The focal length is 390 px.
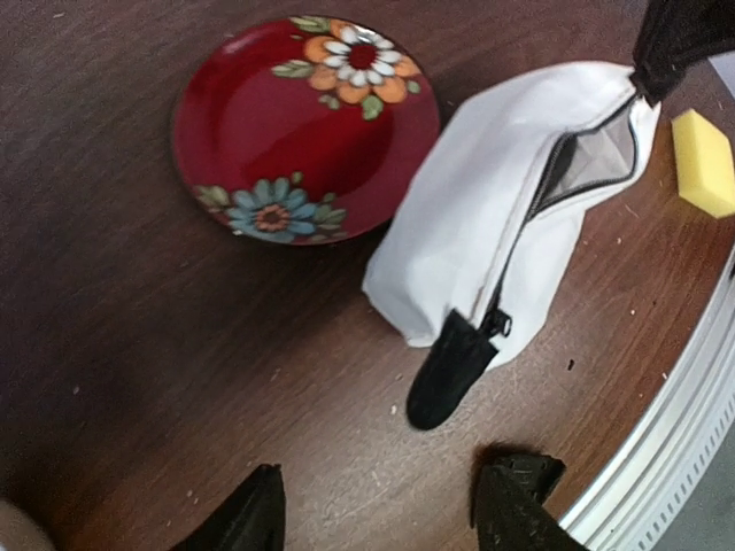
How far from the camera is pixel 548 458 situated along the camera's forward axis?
21.1 cm

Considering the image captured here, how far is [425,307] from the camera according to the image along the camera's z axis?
4.58 inches

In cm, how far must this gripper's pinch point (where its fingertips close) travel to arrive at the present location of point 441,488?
14.5

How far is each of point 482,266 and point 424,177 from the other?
0.177 ft

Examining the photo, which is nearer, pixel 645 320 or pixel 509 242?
pixel 509 242

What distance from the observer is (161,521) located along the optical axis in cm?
18.2

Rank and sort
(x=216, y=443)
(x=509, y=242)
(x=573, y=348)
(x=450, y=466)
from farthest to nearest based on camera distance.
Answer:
(x=573, y=348) > (x=450, y=466) > (x=216, y=443) > (x=509, y=242)

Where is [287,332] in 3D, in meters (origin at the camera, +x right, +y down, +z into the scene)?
(-0.050, 0.025, 0.208)

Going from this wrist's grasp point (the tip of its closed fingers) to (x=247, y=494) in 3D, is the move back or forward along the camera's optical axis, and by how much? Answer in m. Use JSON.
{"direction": "back", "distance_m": 0.018}

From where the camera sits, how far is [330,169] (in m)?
0.213

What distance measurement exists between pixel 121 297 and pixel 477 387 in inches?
8.61

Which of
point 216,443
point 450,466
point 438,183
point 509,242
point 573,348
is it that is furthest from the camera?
point 573,348

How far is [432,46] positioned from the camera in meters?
0.242

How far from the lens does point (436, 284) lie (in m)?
0.118

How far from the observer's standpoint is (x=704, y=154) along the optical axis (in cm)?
25.1

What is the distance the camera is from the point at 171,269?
7.84 inches

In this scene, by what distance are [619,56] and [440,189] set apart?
31.8 cm

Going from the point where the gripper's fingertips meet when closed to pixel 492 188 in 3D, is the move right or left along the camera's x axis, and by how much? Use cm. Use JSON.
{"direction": "right", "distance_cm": 3.7}

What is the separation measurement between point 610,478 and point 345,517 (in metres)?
0.201

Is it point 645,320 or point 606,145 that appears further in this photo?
point 645,320

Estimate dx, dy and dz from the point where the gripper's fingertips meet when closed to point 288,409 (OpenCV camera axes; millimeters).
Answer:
(-51, 15, 111)

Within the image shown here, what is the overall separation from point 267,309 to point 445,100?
17.7 centimetres

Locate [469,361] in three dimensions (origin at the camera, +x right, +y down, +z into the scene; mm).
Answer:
(28, 23, 117)

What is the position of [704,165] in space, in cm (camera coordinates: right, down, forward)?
(29.1, -10.8, 24.9)

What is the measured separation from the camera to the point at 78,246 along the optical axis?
189 mm

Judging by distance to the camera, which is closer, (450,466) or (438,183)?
(438,183)

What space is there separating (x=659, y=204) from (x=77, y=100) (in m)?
0.464
